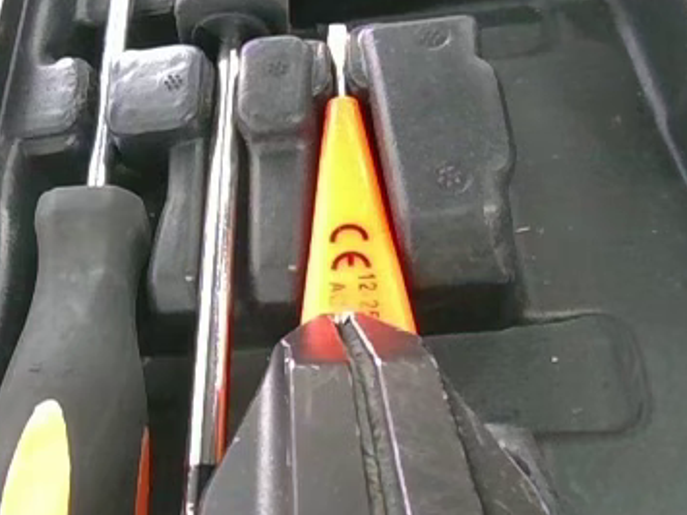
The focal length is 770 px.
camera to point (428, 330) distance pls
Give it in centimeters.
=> Close to 12.2 cm.
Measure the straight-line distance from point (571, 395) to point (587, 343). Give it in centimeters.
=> Around 0.9 cm.
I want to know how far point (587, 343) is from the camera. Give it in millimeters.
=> Point (587, 343) sits about 120 mm away.
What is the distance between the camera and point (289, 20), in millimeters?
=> That's 154 mm.
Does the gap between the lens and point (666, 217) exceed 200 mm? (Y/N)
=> N
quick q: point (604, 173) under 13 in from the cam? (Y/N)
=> Y
